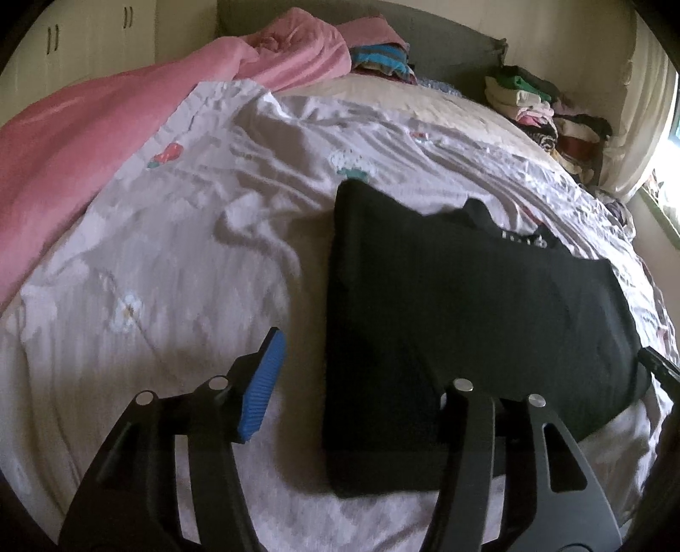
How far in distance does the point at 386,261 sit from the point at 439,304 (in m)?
0.047

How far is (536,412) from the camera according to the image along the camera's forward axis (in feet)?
0.174

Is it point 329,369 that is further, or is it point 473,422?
point 329,369

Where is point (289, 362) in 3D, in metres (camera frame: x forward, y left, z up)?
(0.146, 0.030, -0.054)

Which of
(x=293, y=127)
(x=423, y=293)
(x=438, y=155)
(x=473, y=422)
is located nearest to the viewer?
(x=473, y=422)

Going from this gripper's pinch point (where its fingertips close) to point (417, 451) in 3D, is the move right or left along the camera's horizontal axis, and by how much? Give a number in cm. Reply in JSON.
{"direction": "right", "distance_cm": 3.7}

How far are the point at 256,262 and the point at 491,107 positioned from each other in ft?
6.566

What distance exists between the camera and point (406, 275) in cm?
17.7

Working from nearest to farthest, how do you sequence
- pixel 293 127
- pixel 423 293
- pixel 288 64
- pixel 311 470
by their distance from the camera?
1. pixel 311 470
2. pixel 423 293
3. pixel 293 127
4. pixel 288 64

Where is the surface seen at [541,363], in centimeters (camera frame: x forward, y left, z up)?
(14.0, -14.6, -6.7)

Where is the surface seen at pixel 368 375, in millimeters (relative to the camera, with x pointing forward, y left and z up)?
(125, -15, -53)

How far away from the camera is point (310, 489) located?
97 millimetres

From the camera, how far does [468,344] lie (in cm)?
14.4

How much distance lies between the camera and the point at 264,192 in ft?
0.814

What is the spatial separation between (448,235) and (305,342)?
15.2cm

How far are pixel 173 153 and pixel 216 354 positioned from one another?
0.347 meters

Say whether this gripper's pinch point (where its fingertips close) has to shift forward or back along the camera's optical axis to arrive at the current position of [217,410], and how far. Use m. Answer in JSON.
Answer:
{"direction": "back", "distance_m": 0.068}

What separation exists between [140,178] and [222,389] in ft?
1.102

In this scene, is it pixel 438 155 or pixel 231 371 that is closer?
pixel 231 371

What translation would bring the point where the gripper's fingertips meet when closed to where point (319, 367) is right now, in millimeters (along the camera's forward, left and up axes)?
(16, 11, -22)

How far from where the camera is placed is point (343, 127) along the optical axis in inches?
14.64

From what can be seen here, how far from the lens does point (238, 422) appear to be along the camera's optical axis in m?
0.062

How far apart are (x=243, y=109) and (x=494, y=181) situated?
1.531ft

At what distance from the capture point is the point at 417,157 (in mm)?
364

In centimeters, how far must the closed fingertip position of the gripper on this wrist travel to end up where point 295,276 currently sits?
6.8

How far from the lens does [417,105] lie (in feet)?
2.530

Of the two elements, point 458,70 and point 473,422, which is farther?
point 458,70
